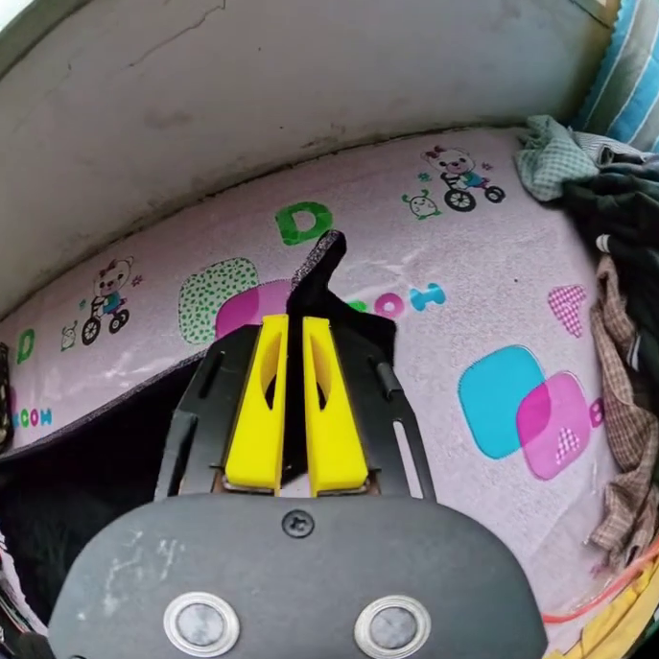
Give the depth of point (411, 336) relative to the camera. 38.1 cm.
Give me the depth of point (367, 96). 42.6 cm.
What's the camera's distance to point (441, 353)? 37.0 cm.
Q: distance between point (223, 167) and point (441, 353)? 53.9 cm.
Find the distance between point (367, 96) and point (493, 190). 32.5 cm.
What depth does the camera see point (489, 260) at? 41.6 cm.
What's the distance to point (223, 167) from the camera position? 47.2 cm.
